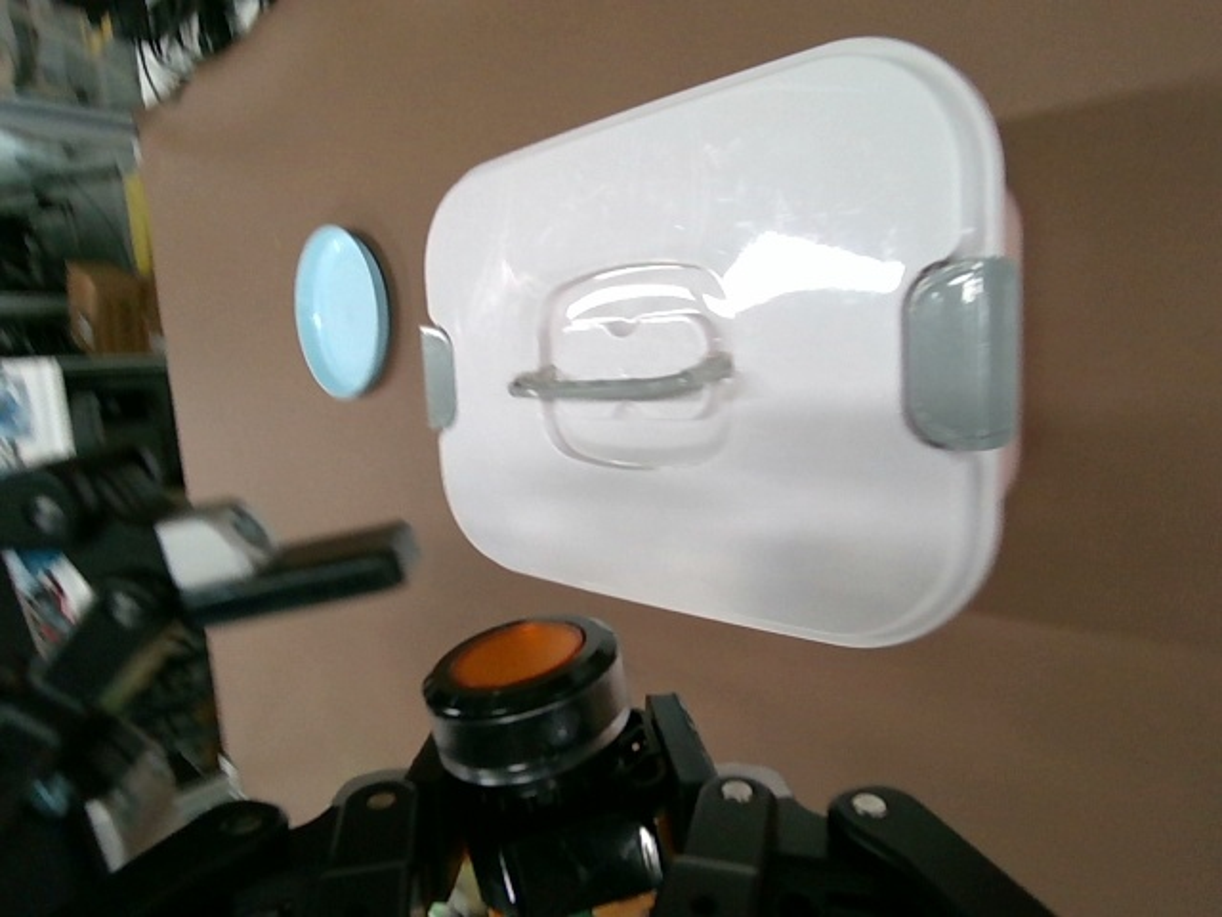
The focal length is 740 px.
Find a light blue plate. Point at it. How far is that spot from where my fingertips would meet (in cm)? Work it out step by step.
Where the fingertips would meet: pixel (566, 730), depth ≈ 16.4 cm
Light blue plate: pixel (340, 287), depth ≈ 81.4 cm
Ahead = object depth - fingertip depth = 81.4 - 16.4 = 65.0 cm
Right of the fingertips ≈ -29.3 cm
Down from the fingertips ≈ -25.2 cm
Total distance = sqrt(ahead^2 + right^2 + down^2) = sqrt(65.0^2 + (-29.3)^2 + (-25.2)^2) = 75.6 cm
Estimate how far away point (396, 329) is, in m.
0.773
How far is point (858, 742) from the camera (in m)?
0.477
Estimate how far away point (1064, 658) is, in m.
0.387
